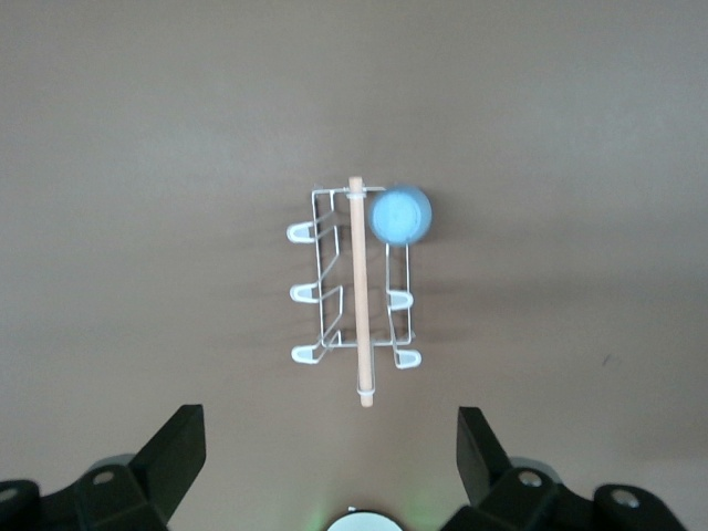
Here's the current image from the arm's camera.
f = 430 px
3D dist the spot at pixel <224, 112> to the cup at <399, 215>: 31.3 cm.
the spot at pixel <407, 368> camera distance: 65.7 cm.
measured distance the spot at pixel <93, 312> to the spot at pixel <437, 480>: 60.5 cm.
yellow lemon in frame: No.
